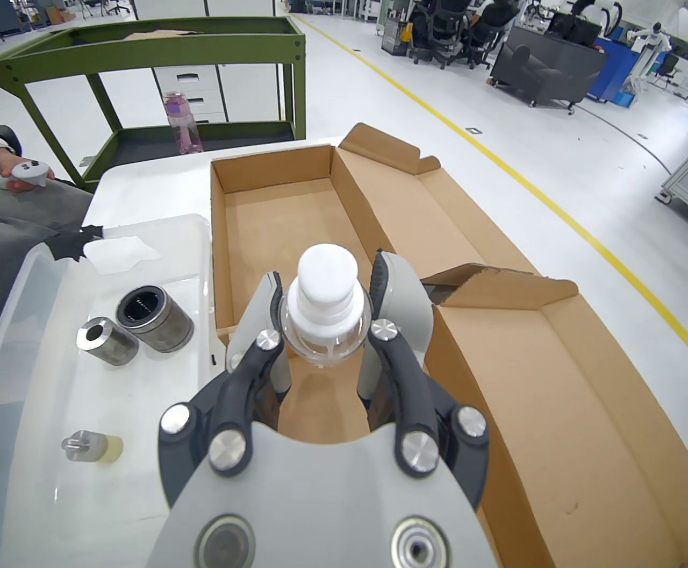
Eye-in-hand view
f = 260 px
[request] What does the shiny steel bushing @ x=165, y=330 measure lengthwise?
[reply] ~8.3 centimetres
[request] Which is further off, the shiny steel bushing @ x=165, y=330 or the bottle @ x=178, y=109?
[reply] the bottle
